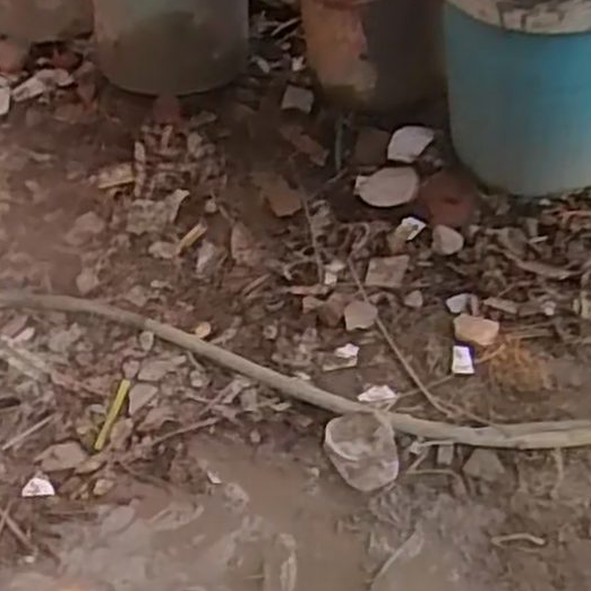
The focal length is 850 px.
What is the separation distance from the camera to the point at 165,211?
1.28 m

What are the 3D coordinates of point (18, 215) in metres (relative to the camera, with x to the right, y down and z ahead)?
(-0.428, -0.120, 1.327)

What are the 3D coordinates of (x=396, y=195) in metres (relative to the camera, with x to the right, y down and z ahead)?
(0.151, -0.145, 1.297)

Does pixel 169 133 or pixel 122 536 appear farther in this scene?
pixel 169 133

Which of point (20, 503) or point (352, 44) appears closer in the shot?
point (20, 503)

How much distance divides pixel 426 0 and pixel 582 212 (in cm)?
37.1

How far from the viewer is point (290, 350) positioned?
1.11 meters

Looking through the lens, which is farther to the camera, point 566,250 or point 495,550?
point 566,250

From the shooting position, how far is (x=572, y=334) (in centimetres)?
111.3

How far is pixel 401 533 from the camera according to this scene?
93.6cm

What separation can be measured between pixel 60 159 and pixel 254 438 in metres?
0.64

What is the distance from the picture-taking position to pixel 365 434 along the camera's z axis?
0.99 meters

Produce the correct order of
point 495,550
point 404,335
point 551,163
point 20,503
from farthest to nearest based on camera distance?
point 551,163 → point 404,335 → point 20,503 → point 495,550

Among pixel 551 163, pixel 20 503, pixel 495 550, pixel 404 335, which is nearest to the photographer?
pixel 495 550

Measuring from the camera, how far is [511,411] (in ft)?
3.40

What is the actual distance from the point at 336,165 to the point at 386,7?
236 mm

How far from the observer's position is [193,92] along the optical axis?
153.0cm

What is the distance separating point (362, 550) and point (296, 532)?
0.08 m

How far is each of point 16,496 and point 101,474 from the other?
10.6cm

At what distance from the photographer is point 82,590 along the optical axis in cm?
91.7

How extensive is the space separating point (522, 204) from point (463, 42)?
0.822 ft

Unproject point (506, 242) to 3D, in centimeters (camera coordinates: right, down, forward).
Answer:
(30.1, -7.1, 123.6)

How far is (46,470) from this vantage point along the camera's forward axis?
3.366 feet
